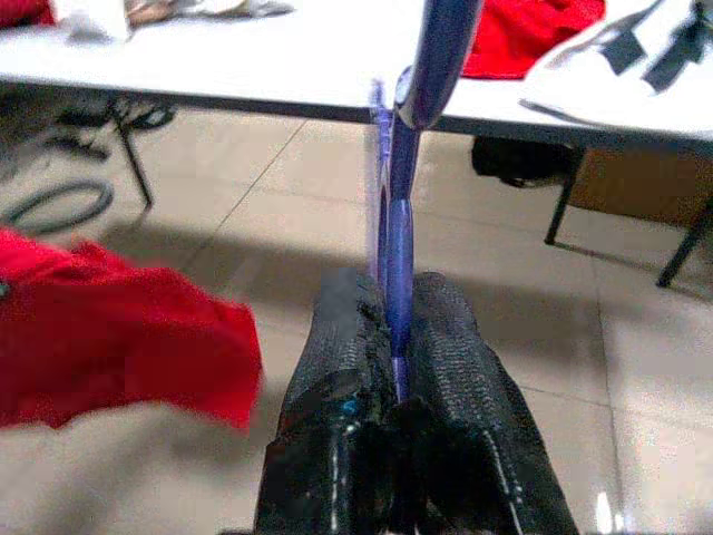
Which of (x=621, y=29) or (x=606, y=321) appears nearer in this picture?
(x=621, y=29)

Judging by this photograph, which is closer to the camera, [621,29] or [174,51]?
[621,29]

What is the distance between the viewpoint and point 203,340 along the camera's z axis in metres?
0.333

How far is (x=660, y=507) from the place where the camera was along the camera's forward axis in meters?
0.775

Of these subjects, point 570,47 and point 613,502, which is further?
point 613,502

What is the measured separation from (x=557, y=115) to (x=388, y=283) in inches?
12.54

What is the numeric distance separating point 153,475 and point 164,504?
0.214ft

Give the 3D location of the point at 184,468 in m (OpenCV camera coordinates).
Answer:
(-0.324, 0.400, 0.869)

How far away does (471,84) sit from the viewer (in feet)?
1.275

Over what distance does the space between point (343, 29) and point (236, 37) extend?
126 mm

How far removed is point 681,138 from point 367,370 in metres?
0.361

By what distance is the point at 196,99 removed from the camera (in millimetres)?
415

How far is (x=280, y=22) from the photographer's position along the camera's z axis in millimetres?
568

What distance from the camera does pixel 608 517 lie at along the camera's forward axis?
0.770 metres

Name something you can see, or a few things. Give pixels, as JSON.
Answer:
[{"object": "hanger", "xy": [400, 213]}]

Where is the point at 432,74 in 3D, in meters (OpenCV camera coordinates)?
(0.010, -0.024, 0.056)

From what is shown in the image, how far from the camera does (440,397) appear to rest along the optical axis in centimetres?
6.0

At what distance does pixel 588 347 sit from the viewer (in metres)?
1.005
